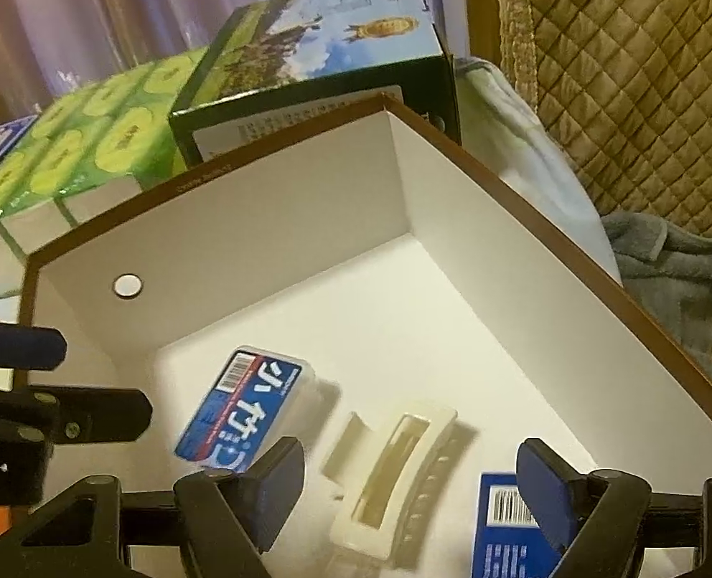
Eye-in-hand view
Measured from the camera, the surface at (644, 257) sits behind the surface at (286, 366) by 235 millimeters.
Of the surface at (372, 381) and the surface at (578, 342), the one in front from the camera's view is the surface at (578, 342).
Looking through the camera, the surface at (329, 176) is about 340 millimeters away.
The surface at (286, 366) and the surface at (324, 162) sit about 129 millimeters from each other.
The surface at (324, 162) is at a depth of 333 millimeters.
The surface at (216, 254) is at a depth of 344 millimeters.
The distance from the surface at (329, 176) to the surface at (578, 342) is 192 millimeters.
